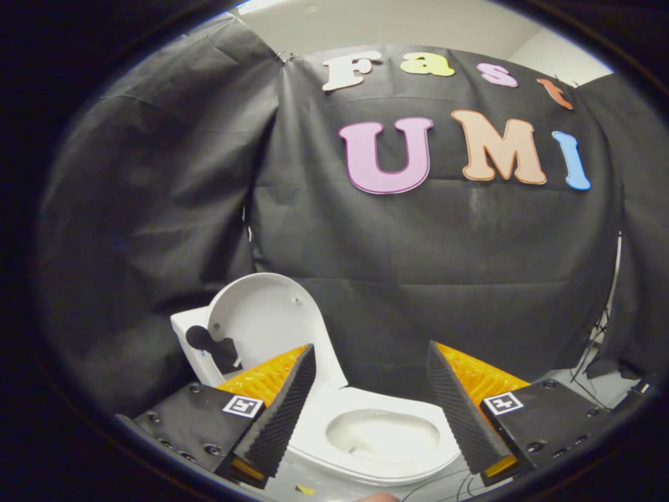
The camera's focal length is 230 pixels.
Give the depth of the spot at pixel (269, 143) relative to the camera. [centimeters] Close to 78.5 centimetres.
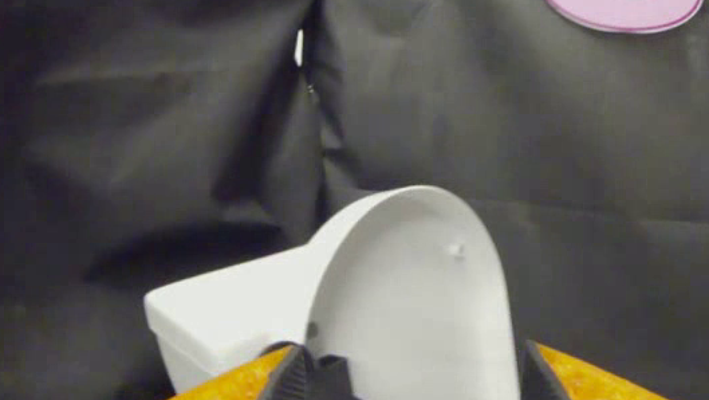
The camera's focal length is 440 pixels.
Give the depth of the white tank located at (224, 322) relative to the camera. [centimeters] Close to 28.6 centimetres.
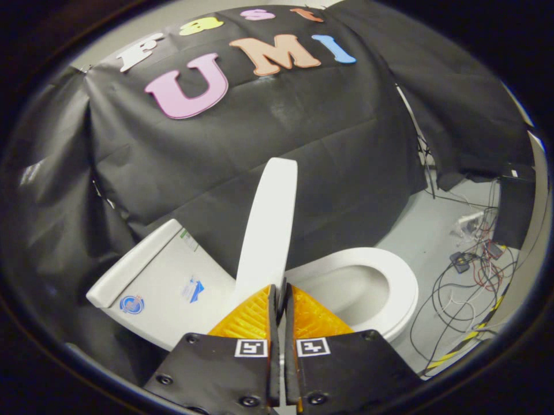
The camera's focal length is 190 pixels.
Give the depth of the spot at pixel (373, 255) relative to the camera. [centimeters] Close to 39.1 centimetres.
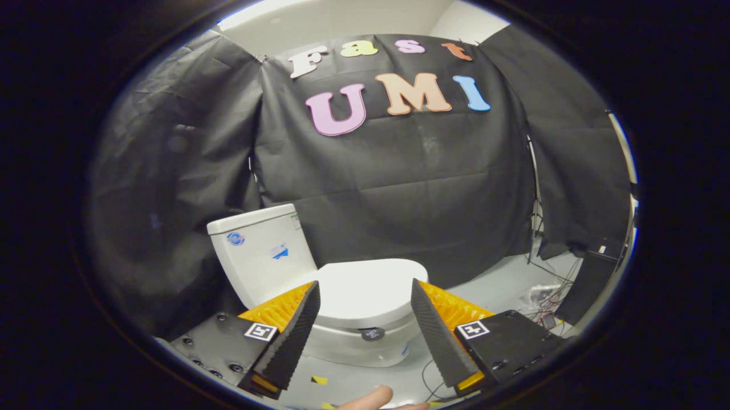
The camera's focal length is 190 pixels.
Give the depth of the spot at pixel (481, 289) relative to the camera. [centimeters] Close to 76.8 centimetres.
